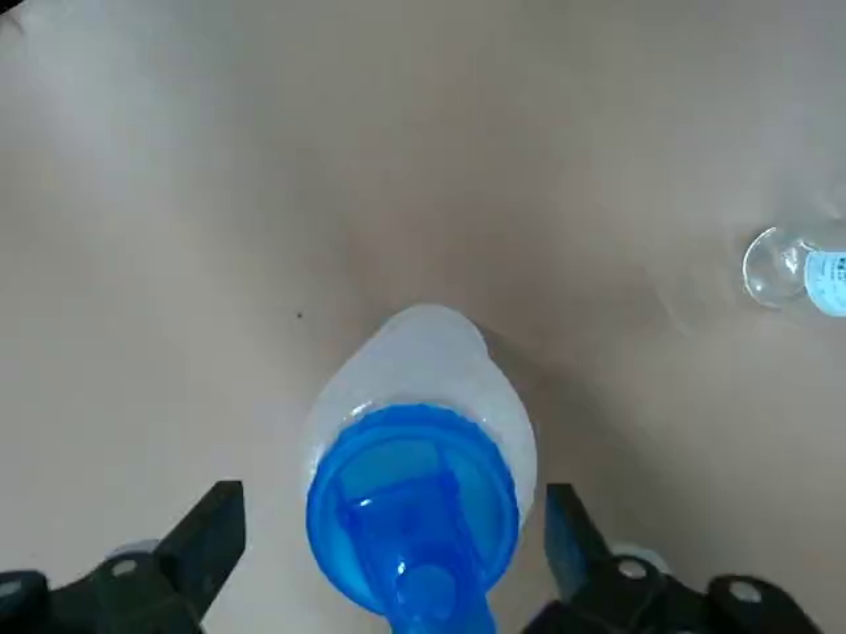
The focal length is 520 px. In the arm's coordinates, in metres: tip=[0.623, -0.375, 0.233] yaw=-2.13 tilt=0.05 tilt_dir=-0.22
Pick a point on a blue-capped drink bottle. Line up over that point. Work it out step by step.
Blue-capped drink bottle: pixel (422, 398)
Where the gripper would land: (398, 490)
Gap right in the picture: about 0.008 m
Gap up in the picture: about 0.027 m
Picture right, in the arm's axes = (cos(yaw), sin(yaw)) = (cos(-2.13), sin(-2.13)) = (-0.531, -0.848)
Picture up, in the arm's axes = (-sin(yaw), cos(yaw)) = (0.848, -0.531)
Move = gap right * picture right + gap up * picture up = 0.008 * (-0.531, -0.848) + 0.027 * (0.848, -0.531) = (0.019, -0.021) m
Target = tip + move = (0.623, -0.375) + (0.019, -0.021) = (0.642, -0.396) m
Length of the move = sqrt(0.019^2 + (-0.021)^2) = 0.028 m
Lined up before moving (within 0.02 m)? 0.028 >= 0.02, so no
